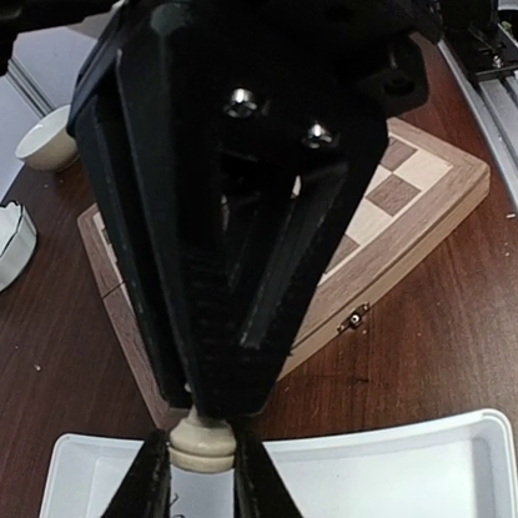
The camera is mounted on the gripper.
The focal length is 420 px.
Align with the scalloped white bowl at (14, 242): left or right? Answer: Left
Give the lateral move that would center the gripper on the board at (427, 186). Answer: Right 6.1 inches
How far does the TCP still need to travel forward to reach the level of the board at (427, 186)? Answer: 7.5 inches
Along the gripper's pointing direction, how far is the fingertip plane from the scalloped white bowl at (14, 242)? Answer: 14.1 inches
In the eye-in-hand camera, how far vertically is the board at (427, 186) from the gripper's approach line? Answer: Up 0.3 inches
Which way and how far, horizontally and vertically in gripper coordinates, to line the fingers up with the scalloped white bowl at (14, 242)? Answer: Left 8.9 inches, then down 4.7 inches
